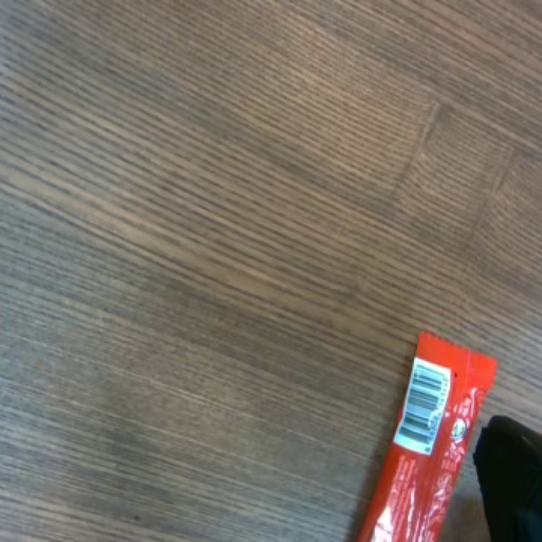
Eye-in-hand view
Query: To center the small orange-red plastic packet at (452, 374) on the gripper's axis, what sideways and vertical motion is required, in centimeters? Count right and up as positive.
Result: (8, -4)
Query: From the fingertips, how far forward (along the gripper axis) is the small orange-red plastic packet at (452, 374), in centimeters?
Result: 8
